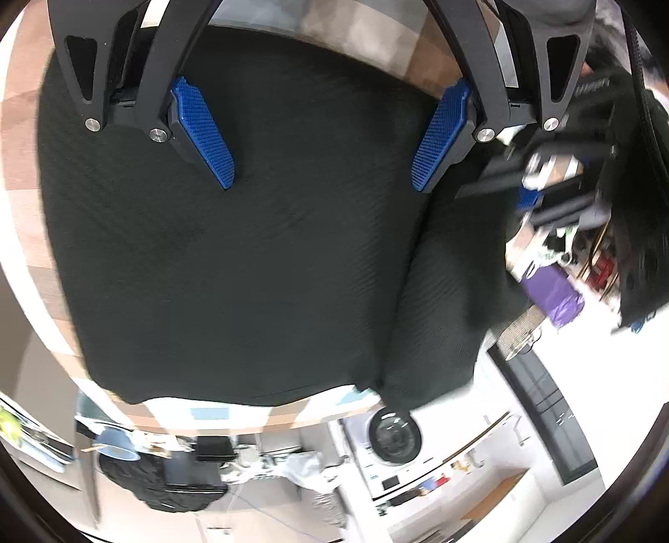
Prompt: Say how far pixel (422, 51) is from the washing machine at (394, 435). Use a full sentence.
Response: The segment joining pixel (422, 51) and the washing machine at (394, 435) has a length of 248.9cm.

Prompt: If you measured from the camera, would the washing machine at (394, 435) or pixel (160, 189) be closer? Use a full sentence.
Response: Of the washing machine at (394, 435) and pixel (160, 189), the camera is closer to pixel (160, 189).

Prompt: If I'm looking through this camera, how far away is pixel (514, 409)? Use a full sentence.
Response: The distance from the camera to pixel (514, 409) is 207.5cm.

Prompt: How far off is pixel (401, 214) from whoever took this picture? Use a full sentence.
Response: The depth of pixel (401, 214) is 17.0cm.

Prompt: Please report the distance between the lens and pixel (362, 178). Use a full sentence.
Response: From the lens, pixel (362, 178) is about 14.5cm away.

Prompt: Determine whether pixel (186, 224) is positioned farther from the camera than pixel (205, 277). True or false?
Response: False.

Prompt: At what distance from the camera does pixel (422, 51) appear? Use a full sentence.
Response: Looking through the camera, pixel (422, 51) is about 12.5cm away.

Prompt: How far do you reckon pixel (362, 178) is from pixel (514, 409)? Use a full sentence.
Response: The distance of pixel (362, 178) from pixel (514, 409) is about 364.1cm.

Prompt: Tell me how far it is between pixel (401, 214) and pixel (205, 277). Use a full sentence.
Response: From pixel (401, 214) to pixel (205, 277) it is 13.7cm.

